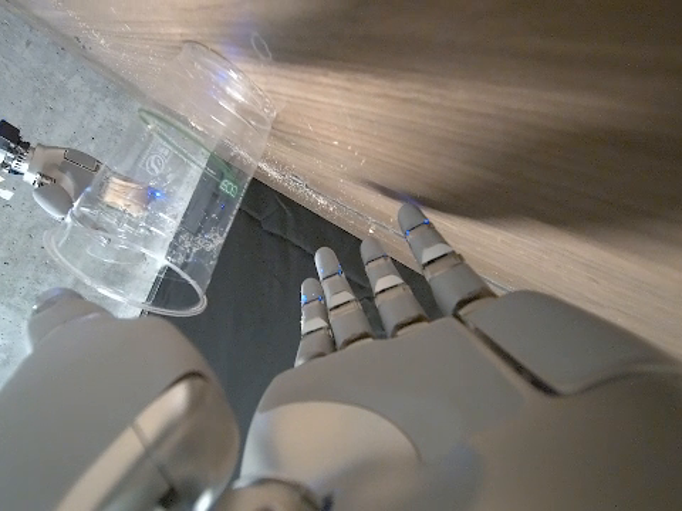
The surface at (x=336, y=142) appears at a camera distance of 184 mm.
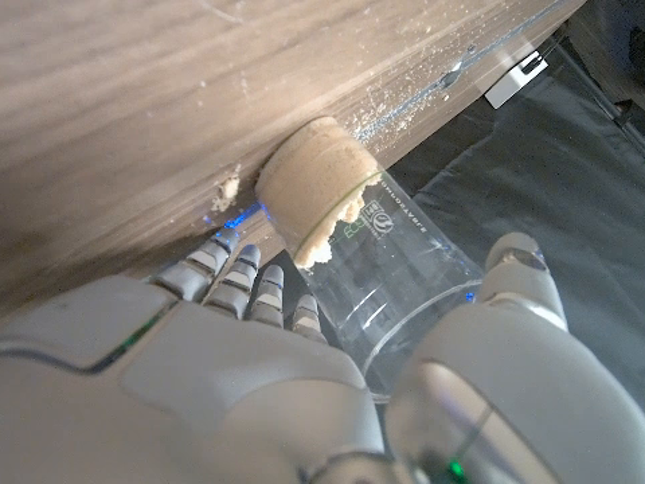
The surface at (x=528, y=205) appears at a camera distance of 705 mm.
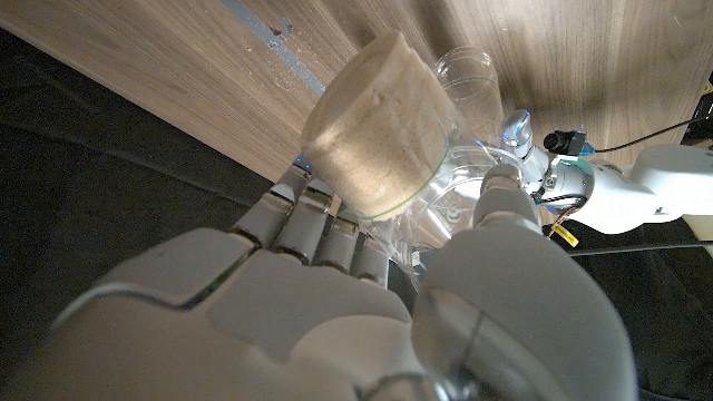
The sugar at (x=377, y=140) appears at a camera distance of 101 mm.
